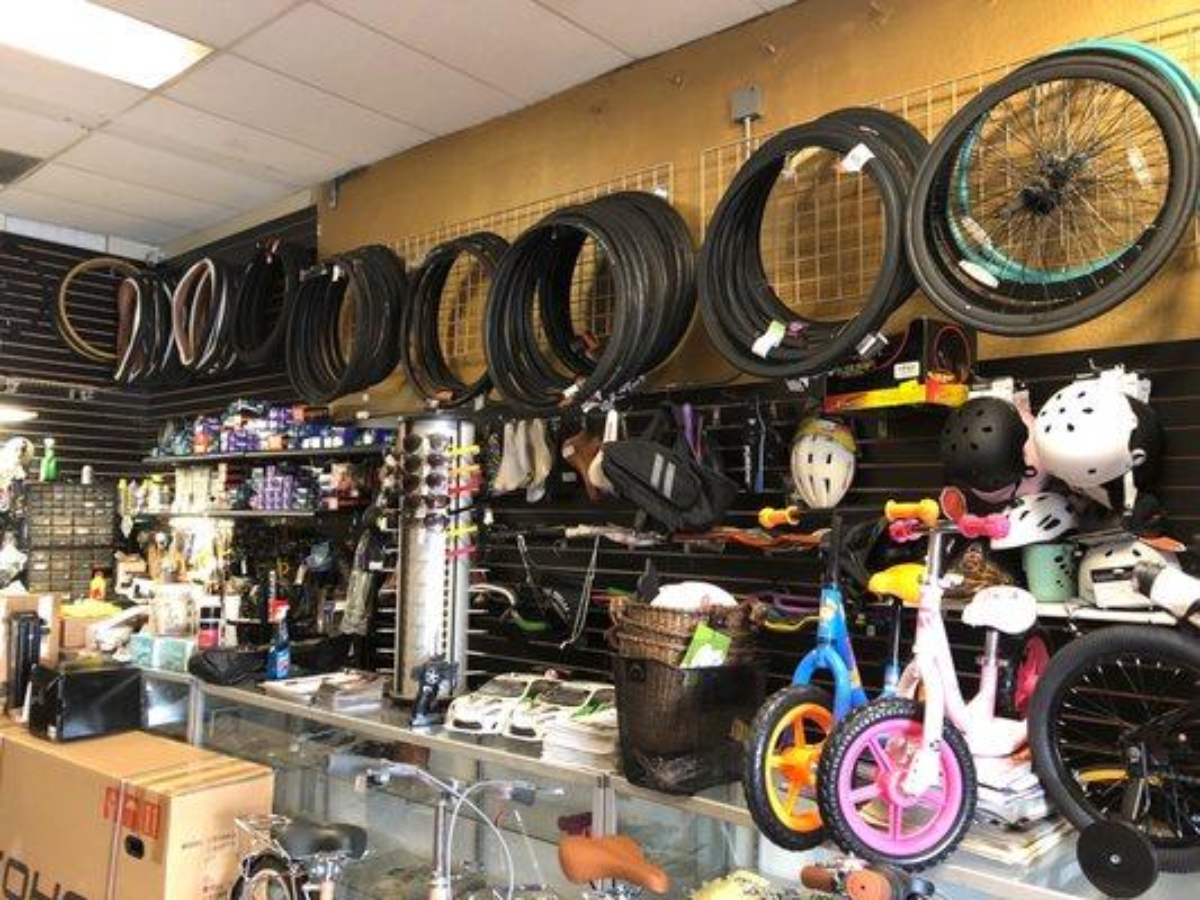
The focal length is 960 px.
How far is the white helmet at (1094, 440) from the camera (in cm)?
199.9
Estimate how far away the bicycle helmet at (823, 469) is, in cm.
268.0
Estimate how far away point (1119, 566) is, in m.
2.047
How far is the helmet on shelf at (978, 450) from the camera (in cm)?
218.0
